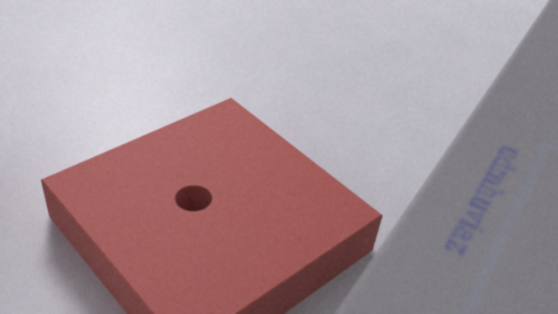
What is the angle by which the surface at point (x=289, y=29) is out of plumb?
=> About 90 deg.
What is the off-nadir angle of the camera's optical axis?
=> About 49 deg.
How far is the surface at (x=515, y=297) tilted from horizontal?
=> About 0 deg.
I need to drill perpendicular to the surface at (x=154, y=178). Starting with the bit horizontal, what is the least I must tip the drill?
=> About 90 deg.
